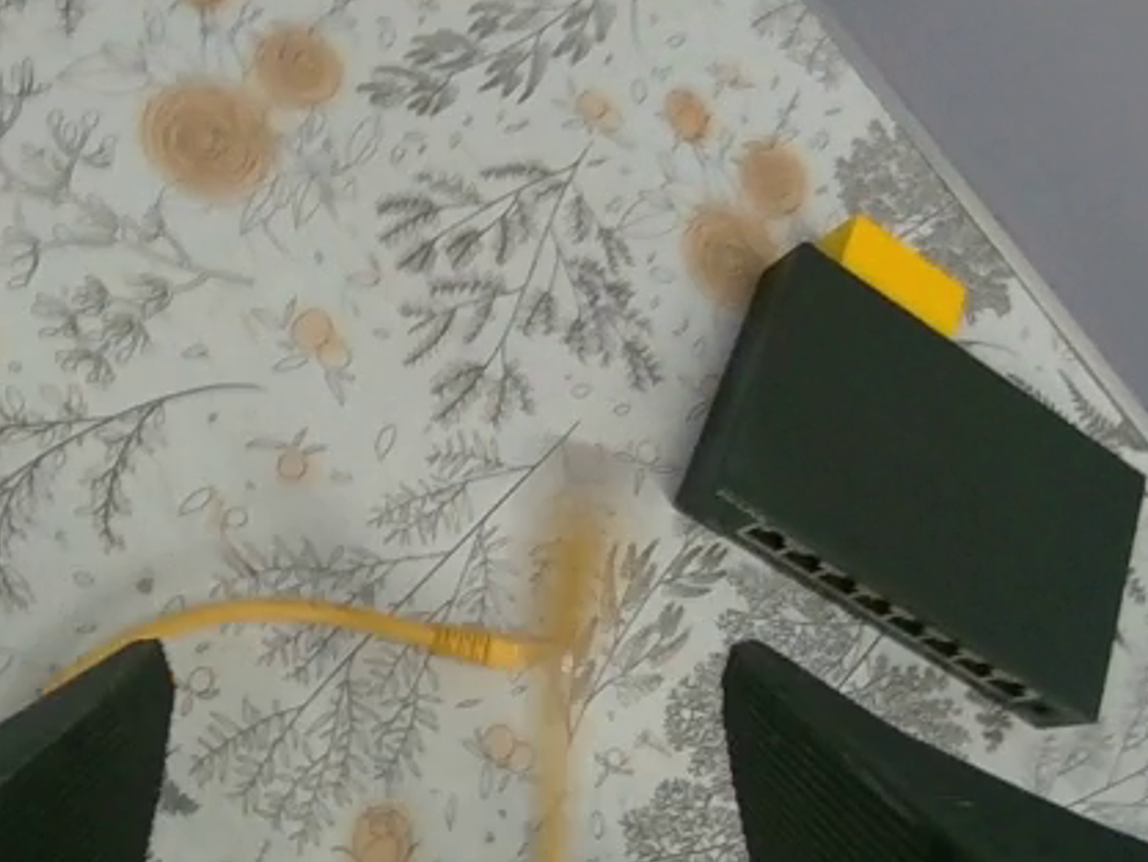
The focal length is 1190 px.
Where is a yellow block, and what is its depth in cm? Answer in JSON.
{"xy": [871, 254], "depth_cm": 40.8}
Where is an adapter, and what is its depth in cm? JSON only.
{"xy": [887, 469], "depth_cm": 38.4}
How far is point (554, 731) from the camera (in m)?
0.343
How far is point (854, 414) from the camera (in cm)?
38.5
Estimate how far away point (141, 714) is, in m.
0.134
